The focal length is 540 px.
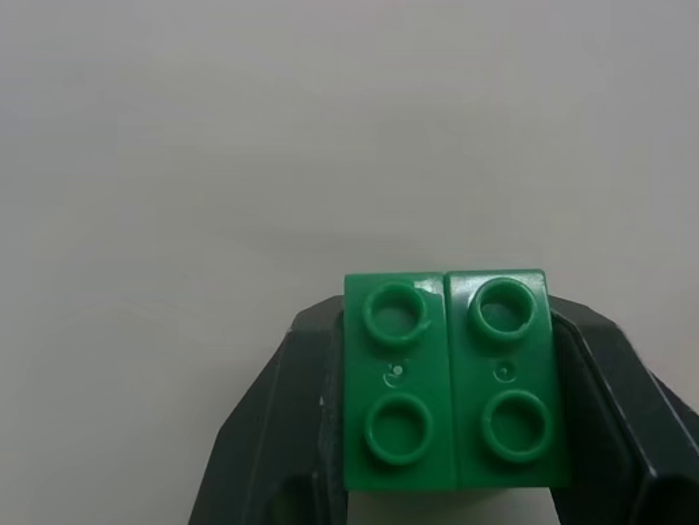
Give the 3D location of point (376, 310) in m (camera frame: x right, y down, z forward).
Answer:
(0.004, 0.008, 0.084)

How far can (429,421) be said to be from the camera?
0.247ft

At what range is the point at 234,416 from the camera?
0.067 meters

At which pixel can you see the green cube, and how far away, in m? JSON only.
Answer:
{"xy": [460, 380], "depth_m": 0.079}

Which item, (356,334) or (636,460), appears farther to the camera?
(356,334)

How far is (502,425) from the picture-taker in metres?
0.076

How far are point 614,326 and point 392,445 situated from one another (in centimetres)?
3.7

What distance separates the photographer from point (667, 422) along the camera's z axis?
0.195 ft

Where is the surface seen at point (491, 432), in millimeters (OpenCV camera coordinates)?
(20, 24, 74)

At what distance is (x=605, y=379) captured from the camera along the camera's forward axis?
6.5 centimetres

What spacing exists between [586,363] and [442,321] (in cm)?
2.2

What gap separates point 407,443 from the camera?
77 millimetres

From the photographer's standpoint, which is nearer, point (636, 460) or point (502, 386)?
point (636, 460)

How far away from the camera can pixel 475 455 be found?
0.075 meters

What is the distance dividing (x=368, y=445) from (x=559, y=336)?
0.032m

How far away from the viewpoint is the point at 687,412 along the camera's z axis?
0.061 metres
